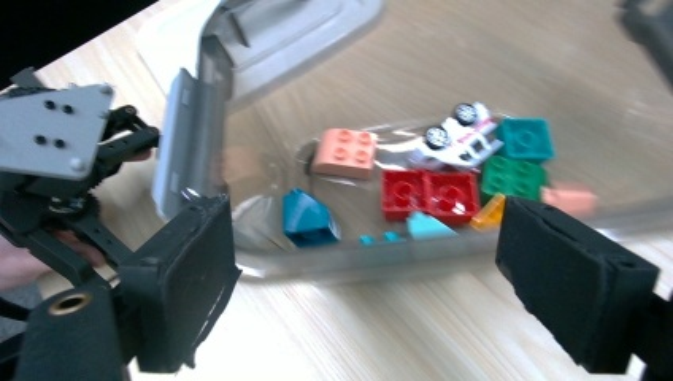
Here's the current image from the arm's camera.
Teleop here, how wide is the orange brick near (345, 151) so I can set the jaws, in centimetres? Roughly 4.5 centimetres.
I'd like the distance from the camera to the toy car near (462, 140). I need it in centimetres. Maybe 23.6 centimetres.
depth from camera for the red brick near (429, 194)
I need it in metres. I'd estimate 0.237 metres.
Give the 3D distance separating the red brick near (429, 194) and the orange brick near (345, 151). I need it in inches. Somewhere around 2.8 inches.
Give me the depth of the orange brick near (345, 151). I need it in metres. About 0.266 metres.
